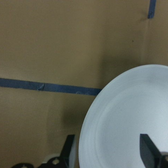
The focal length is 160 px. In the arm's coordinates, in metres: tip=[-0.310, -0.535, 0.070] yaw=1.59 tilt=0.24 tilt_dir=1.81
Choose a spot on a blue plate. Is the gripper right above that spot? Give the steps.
Blue plate: at (96, 115)
Where the gripper would land: (94, 126)
Gap right in the image ≈ 0.003 m
Gap up in the image ≈ 0.015 m
Image right, in the arm's axes = (cos(yaw), sin(yaw)) = (cos(1.59), sin(1.59)) = (-0.019, 1.000)
Image up, in the arm's axes = (-sin(yaw), cos(yaw)) = (-1.000, -0.019)
Move = gap right · image right + gap up · image up = 0.003 · (-0.019, 1.000) + 0.015 · (-1.000, -0.019) = (-0.015, 0.003) m
Goal = tip + move = (-0.310, -0.535) + (-0.015, 0.003) = (-0.325, -0.532) m
Length of the move = √((-0.015)² + 0.003²) = 0.015 m
Lined up (within 0.02 m)? 0.015 < 0.02, so yes
